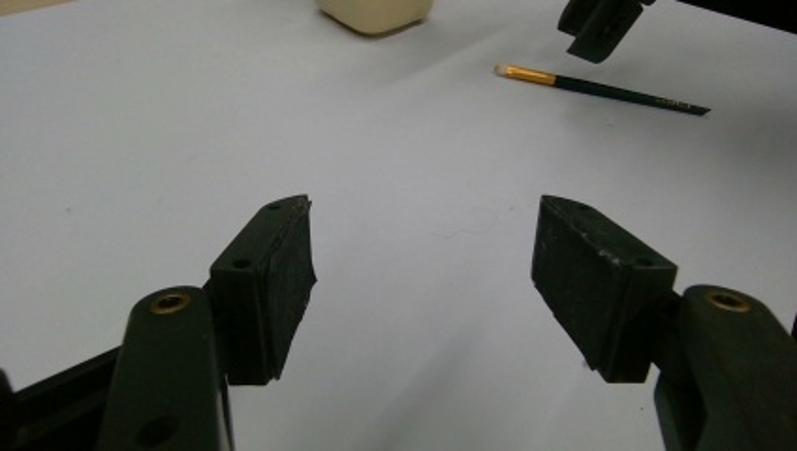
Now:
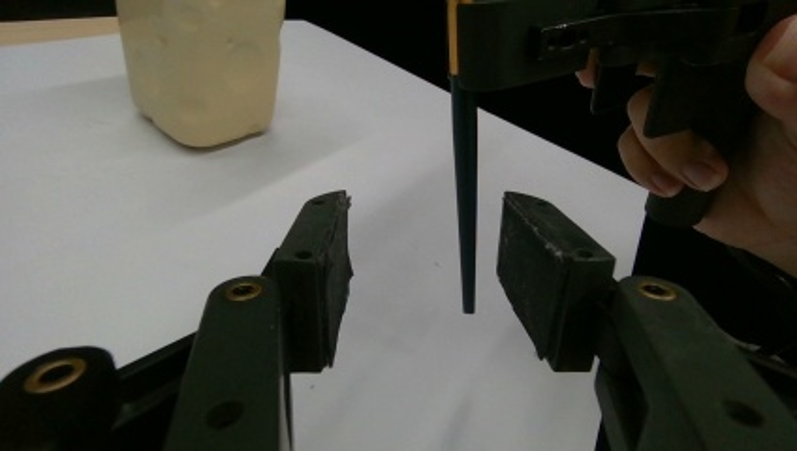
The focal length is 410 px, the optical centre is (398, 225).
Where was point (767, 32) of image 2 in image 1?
out of view
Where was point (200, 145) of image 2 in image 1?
[372, 31]
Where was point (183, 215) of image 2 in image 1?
[372, 85]
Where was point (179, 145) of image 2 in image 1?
[355, 33]
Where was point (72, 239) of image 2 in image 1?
[295, 102]
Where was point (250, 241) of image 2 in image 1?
[432, 105]
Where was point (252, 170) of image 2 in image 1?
[420, 51]
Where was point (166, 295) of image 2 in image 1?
[374, 142]
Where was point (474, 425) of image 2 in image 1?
[665, 253]
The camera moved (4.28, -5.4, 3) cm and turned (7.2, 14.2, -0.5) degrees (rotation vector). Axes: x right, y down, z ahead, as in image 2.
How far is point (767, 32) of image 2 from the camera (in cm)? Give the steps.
Same point in image 1: out of view, so can't triangulate
Estimated depth ~ 12.2 cm
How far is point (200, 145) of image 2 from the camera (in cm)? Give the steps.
Same point in image 1: (372, 31)
Lens distortion: small
Corrected for the turn = (372, 31) rotated by (-7.2, -14.2, 0.5) degrees = (272, 83)
Disparity in x = 272 - 200 = 72 px
Pixels from centre = 272 - 398 = -126 px
Depth = (focal length * move right - pixels from centre * move ahead) / disparity = (410 * 4.28 - (-126) * 3) / 72 = (1754.8 - (-378)) / 72 = 2132.8 / 72 = 29.6 cm
